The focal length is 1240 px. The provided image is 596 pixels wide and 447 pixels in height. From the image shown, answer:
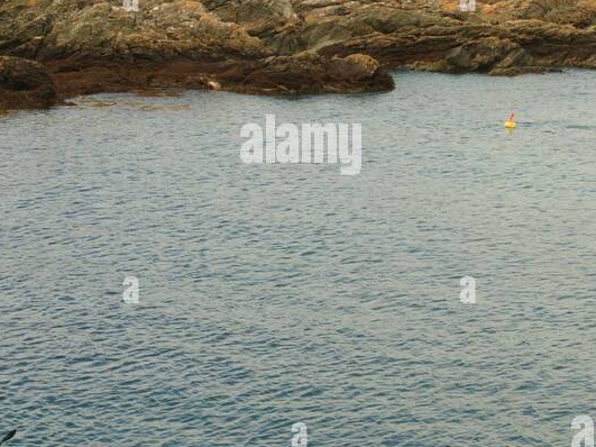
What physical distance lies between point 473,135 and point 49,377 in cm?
3936

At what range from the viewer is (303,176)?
58.1m

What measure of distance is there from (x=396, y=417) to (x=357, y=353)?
4444 mm

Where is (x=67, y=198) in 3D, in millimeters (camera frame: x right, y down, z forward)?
(-9836, -1083, 53011)

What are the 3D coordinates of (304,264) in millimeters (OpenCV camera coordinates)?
(239, 1451, 44039)

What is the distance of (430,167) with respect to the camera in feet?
197

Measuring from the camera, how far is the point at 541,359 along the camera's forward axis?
35.4 metres

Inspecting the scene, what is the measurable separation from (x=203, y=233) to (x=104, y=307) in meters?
9.35

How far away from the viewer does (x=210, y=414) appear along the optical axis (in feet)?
103

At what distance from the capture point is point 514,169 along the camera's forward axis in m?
60.1

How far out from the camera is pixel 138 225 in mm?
49120

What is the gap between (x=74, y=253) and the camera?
45019mm

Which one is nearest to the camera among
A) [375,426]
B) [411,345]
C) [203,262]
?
[375,426]

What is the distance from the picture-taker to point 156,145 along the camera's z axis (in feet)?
212

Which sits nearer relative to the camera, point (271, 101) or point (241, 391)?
point (241, 391)

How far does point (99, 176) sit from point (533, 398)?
29679mm

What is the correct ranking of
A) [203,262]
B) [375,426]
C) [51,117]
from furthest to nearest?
[51,117], [203,262], [375,426]

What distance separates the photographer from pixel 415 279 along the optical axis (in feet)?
139

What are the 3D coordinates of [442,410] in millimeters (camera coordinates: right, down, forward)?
(3710, 4785, 31864)

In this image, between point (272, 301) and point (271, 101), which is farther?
point (271, 101)

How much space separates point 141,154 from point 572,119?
1046 inches

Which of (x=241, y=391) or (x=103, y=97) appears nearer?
(x=241, y=391)

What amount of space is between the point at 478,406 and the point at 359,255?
13.7 m
